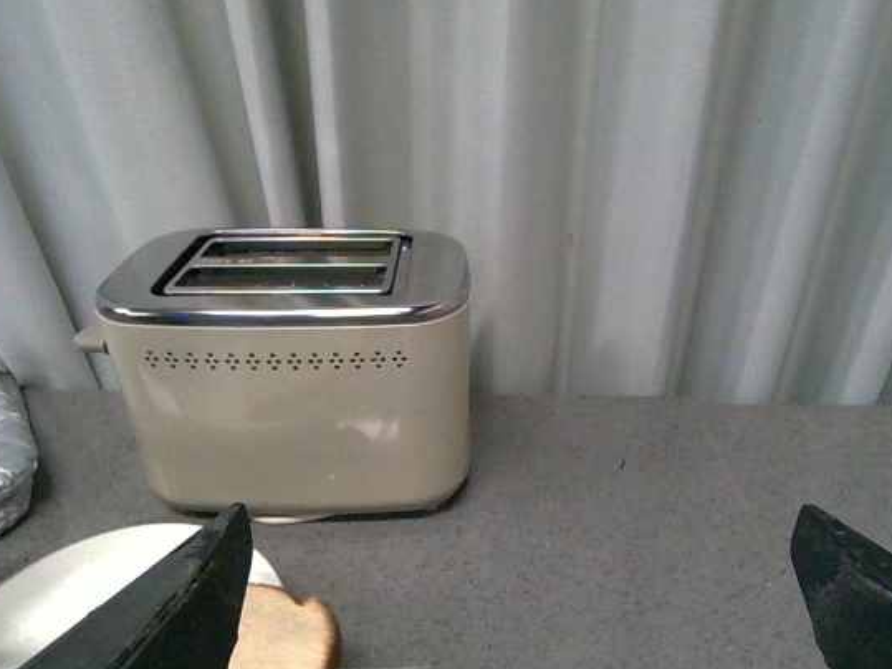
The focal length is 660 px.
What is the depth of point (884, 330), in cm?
61.1
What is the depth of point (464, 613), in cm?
42.8
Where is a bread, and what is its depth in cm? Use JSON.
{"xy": [282, 664], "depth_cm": 31.2}
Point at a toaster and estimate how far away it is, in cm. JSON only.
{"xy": [290, 361], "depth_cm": 42.1}
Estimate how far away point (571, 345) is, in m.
0.68
